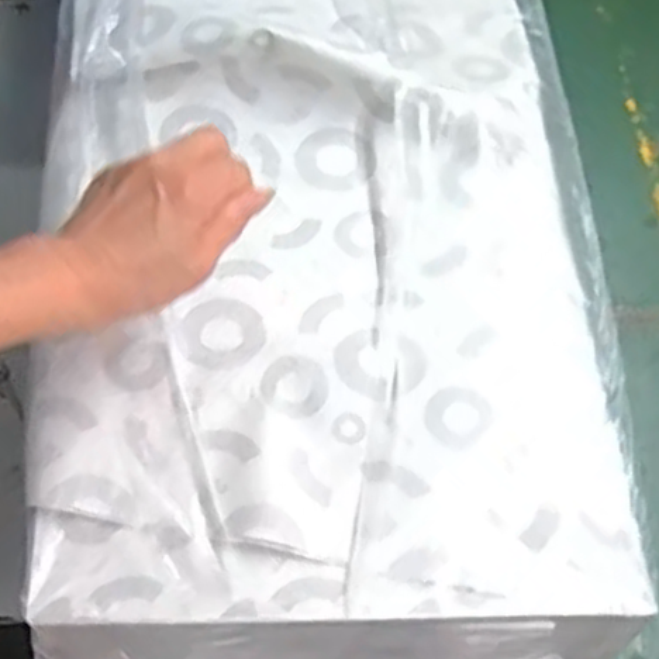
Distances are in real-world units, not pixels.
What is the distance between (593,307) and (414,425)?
12.4 centimetres

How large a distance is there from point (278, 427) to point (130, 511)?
0.089m

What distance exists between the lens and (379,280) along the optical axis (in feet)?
1.877

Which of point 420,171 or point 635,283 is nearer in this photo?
point 420,171

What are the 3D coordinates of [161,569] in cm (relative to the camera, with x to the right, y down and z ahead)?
(-8.4, 11.9, 47.6)

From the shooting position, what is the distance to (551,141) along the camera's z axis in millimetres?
620

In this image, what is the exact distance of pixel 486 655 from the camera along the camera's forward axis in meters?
0.514

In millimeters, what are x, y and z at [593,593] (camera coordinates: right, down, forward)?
(125, 128, 487)

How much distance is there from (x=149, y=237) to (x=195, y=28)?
0.778 feet

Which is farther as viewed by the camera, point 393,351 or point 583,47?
point 583,47

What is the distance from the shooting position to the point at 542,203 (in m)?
0.594

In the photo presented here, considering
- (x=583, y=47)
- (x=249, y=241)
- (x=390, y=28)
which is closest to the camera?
(x=249, y=241)

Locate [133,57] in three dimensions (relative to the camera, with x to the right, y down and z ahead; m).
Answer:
(-0.126, -0.173, 0.624)

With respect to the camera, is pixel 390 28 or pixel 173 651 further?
pixel 390 28

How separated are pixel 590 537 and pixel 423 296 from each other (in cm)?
15.8

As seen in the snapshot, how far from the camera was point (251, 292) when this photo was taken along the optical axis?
0.560m

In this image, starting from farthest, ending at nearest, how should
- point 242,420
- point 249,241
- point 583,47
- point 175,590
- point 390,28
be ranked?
point 583,47
point 390,28
point 249,241
point 242,420
point 175,590

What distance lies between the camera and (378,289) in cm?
56.8

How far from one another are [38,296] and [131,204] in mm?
64

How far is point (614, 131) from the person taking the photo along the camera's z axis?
797mm

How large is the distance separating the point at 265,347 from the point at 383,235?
4.15 inches

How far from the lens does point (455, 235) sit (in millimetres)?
588

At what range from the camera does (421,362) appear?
0.542 m
